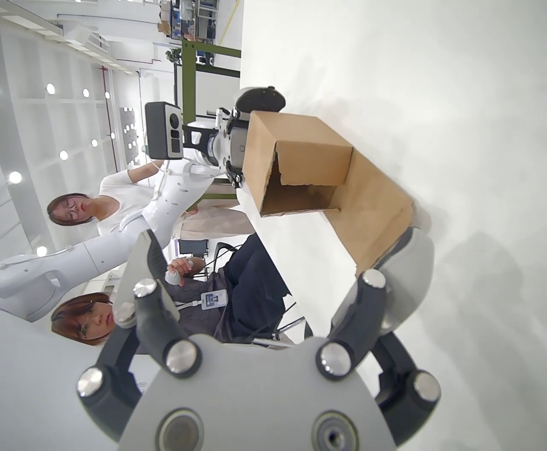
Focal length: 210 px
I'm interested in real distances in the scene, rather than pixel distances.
The direct distance between the spot at pixel x=410, y=305 and the spot at pixel x=394, y=55 works out to 17 centimetres.
From the lens, the spot at pixel x=301, y=174 is about 18 centimetres away.
The depth of the spot at pixel x=453, y=262 is 12 centimetres.
Given the spot at pixel x=297, y=173 and the spot at pixel x=410, y=305, the farther one from the lens is the spot at pixel x=297, y=173.
Comparing the spot at pixel x=286, y=109 with the spot at pixel x=257, y=425, the nearer to the camera is the spot at pixel x=257, y=425.
Looking through the camera, the spot at pixel x=394, y=55 is about 14 centimetres away.
The vector from the spot at pixel x=453, y=262 to the spot at pixel x=301, y=174 has a length of 12 centimetres.
